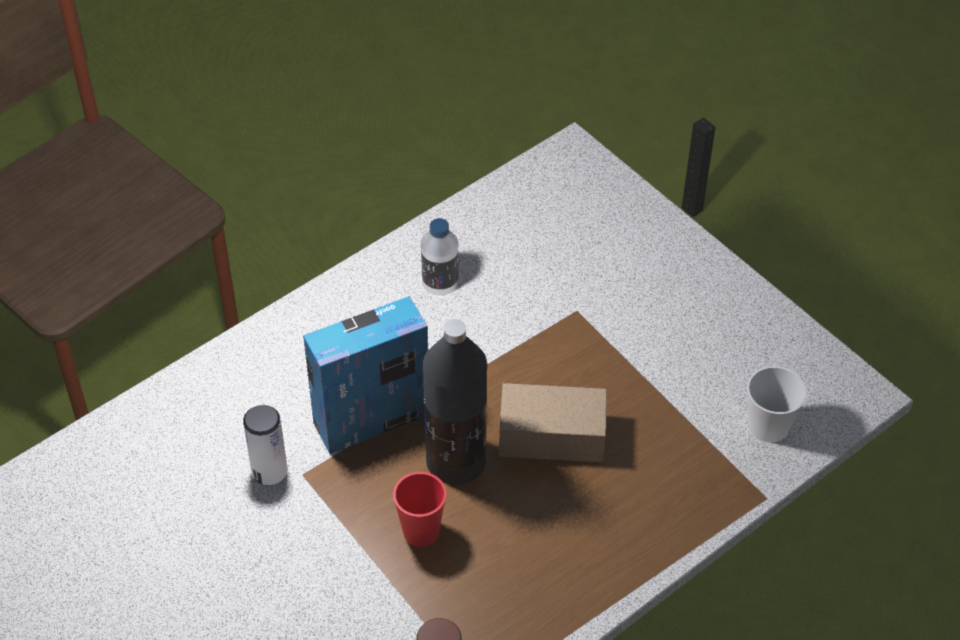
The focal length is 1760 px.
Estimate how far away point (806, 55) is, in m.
4.358
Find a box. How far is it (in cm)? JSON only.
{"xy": [367, 373], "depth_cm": 247.9}
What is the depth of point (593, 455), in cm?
256.3
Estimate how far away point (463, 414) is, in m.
2.416
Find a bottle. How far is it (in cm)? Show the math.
Position in the image: (455, 406)
Endpoints: (424, 402), (486, 402)
Size in the image = 486 − 424 = 62 px
Real size ≈ 8.5 cm
Depth = focal length × real size ÷ size in the image = 1760 × 8.5 ÷ 62 = 241.3 cm
